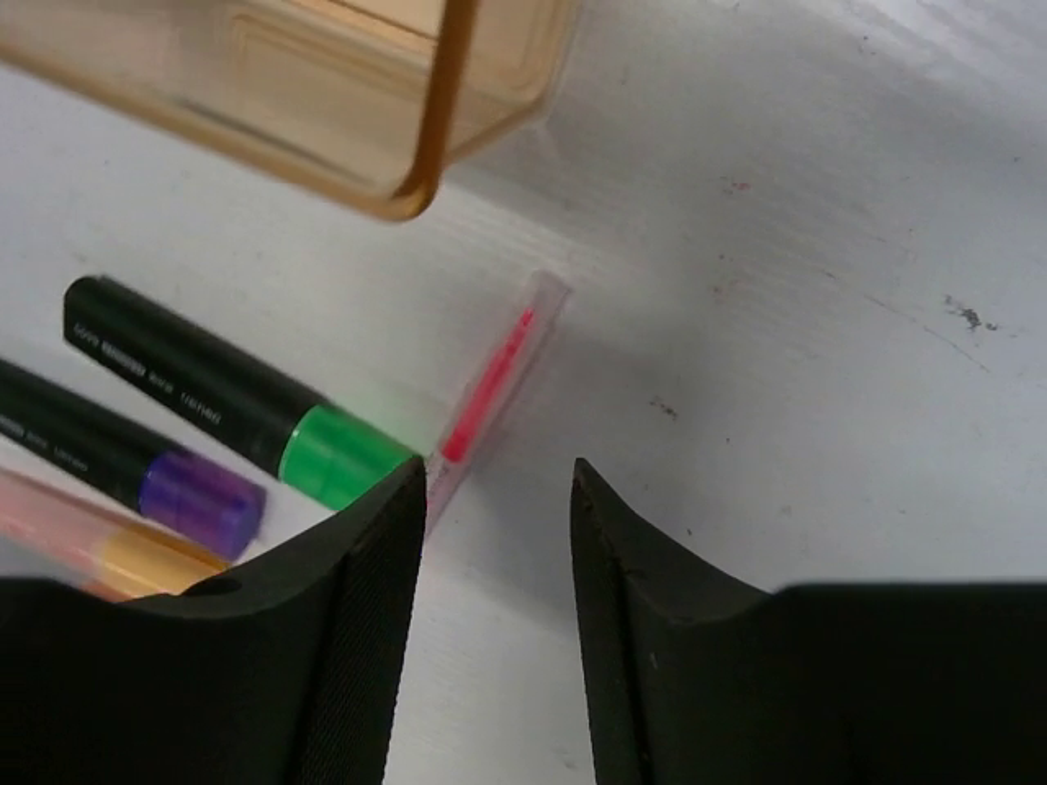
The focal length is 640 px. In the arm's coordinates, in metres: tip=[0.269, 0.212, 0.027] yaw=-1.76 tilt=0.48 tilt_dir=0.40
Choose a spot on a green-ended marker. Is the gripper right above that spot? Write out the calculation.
Green-ended marker: at (238, 399)
Where the gripper would land: (517, 437)
Gap right in the picture ≈ -0.072 m
Gap up in the picture ≈ 0.007 m
Picture right, in the arm's axes = (cos(yaw), sin(yaw)) = (cos(-1.76), sin(-1.76)) = (-0.188, -0.982)
Picture up, in the arm's axes = (-sin(yaw), cos(yaw)) = (0.982, -0.188)
Move = gap right × picture right + gap up × picture up = -0.072 × (-0.188, -0.982) + 0.007 × (0.982, -0.188) = (0.020, 0.069) m
Goal = tip + move = (0.269, 0.212) + (0.020, 0.069) = (0.289, 0.281) m
Length of the move = √(0.020² + 0.069²) = 0.072 m
Lined up (within 0.02 m)? 0.072 ≥ 0.02, so no
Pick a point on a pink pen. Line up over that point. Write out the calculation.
Pink pen: at (485, 399)
Where the gripper would land: (517, 437)
Gap right in the picture ≈ -0.007 m
Gap up in the picture ≈ 0.011 m
Picture right, in the arm's axes = (cos(yaw), sin(yaw)) = (cos(-1.76), sin(-1.76)) = (-0.188, -0.982)
Picture up, in the arm's axes = (-sin(yaw), cos(yaw)) = (0.982, -0.188)
Move = gap right × picture right + gap up × picture up = -0.007 × (-0.188, -0.982) + 0.011 × (0.982, -0.188) = (0.012, 0.005) m
Goal = tip + move = (0.269, 0.212) + (0.012, 0.005) = (0.281, 0.217) m
Length of the move = √(0.012² + 0.005²) = 0.013 m
Already lined up (within 0.02 m)? 0.013 < 0.02, so yes
